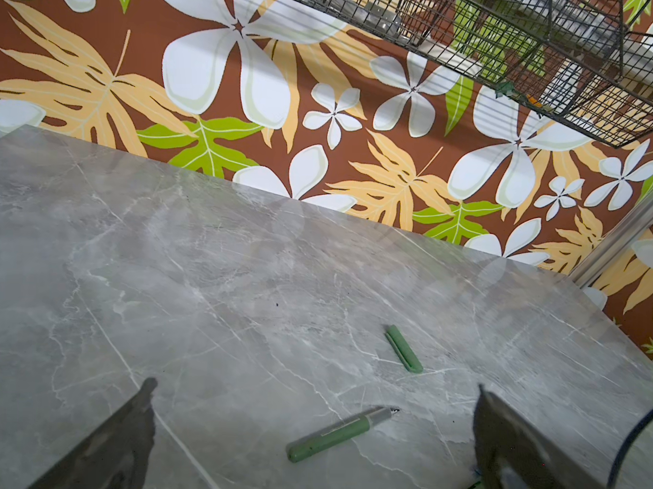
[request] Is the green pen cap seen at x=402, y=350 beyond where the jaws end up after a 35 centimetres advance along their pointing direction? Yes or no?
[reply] No
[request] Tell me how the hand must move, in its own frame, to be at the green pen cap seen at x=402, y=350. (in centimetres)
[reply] You'd move 11.0 centimetres right, 20.4 centimetres down and 22.2 centimetres forward.
